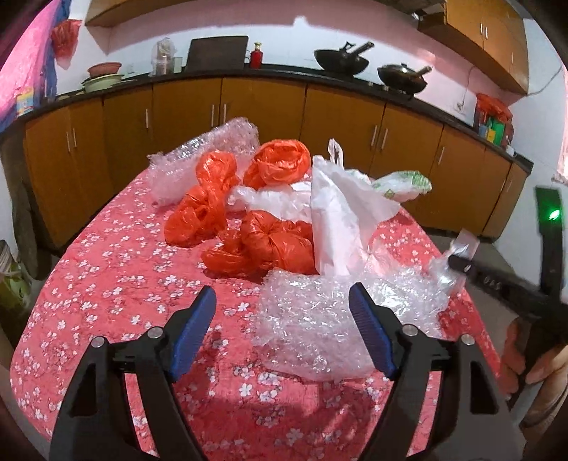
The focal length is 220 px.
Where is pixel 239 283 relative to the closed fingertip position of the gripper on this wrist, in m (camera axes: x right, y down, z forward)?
(-0.042, 0.016, 0.072)

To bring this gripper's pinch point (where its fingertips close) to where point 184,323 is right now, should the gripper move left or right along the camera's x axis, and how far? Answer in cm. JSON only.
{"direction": "left", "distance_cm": 4.1}

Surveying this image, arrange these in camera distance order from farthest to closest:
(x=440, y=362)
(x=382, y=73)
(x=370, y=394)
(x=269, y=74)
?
(x=382, y=73), (x=269, y=74), (x=370, y=394), (x=440, y=362)

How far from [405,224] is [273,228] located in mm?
261

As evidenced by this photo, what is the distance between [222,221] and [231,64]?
4.630 feet

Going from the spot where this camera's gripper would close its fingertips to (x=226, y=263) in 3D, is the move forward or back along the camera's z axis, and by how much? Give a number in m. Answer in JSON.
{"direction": "forward", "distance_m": 0.064}

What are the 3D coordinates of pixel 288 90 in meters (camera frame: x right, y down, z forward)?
(0.022, -0.610, 0.818)

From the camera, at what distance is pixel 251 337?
0.16m

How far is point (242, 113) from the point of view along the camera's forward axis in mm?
878

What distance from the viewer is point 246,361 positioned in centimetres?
14.0

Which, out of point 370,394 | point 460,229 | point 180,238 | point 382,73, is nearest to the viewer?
point 370,394

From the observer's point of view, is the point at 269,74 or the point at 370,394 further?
the point at 269,74

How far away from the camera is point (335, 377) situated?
0.12m

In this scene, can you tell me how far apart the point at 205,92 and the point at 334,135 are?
25.15 inches

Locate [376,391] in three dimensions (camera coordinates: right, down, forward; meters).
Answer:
(0.071, 0.124, 0.123)

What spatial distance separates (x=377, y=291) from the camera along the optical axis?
148mm

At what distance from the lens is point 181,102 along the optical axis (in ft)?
2.72

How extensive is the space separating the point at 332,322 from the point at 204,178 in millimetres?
213

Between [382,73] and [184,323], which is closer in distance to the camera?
[184,323]

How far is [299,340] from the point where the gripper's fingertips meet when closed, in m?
0.04

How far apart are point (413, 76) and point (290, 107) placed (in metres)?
0.74

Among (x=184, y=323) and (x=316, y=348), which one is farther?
(x=316, y=348)

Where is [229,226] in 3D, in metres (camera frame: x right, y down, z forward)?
(-0.070, -0.005, 0.276)

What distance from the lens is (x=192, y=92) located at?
2.636 feet

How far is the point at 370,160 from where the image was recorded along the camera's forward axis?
0.99 metres

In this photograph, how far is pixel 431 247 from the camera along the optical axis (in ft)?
0.96

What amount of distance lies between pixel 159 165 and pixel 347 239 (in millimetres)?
251
